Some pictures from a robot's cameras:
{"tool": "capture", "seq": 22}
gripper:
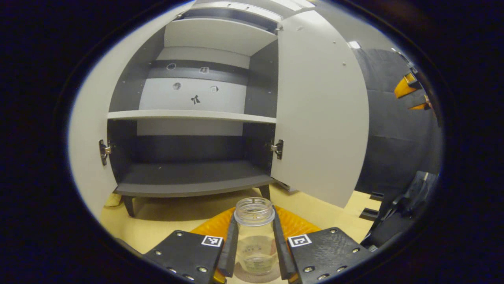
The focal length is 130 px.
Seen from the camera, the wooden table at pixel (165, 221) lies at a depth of 10.2 inches.
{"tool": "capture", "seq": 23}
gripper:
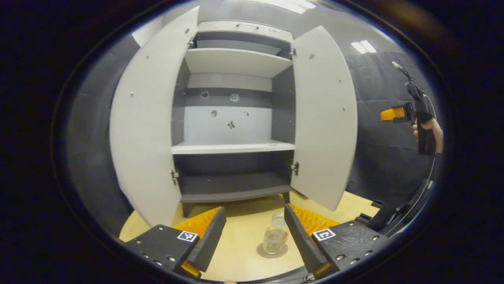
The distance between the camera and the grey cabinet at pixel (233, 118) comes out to 28.5 inches.
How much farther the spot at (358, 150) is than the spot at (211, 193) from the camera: 18.1 inches.
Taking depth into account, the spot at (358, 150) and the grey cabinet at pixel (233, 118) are 49.0 inches apart.
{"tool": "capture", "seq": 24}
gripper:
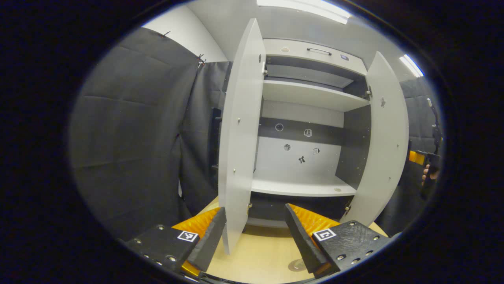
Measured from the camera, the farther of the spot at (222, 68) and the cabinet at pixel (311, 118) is the spot at (222, 68).
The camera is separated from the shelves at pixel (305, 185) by 21.0 inches.
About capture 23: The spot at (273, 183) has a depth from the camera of 23.6 inches.
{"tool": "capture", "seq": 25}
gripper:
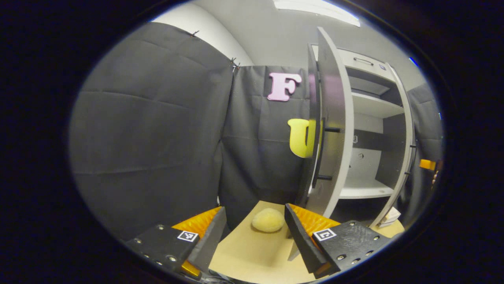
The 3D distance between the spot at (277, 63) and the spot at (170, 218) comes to 144.5 inches.
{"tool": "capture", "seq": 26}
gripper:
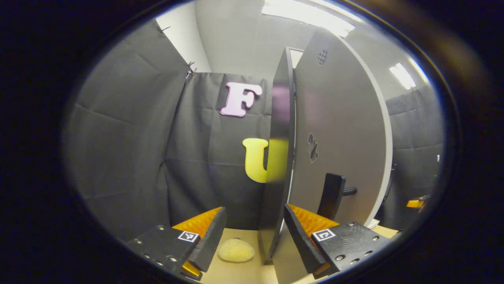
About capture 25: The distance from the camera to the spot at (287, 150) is 39.5 inches.
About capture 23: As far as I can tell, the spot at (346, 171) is 11.3 inches from the camera.
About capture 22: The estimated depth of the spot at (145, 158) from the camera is 16.6 inches.
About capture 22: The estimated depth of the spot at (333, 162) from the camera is 9.4 inches.
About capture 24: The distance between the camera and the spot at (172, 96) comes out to 33.8 inches.
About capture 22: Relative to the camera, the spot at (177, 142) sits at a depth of 19.4 inches.
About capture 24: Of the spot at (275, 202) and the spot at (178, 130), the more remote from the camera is the spot at (178, 130).
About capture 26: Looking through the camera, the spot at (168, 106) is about 29.6 inches away.
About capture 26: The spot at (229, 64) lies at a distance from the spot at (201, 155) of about 100.7 inches.
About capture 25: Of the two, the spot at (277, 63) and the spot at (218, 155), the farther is the spot at (277, 63).
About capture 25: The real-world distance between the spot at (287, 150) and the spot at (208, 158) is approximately 25.3 inches.
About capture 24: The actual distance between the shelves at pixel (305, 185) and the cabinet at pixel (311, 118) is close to 17.3 inches.
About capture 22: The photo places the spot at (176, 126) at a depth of 18.8 inches.
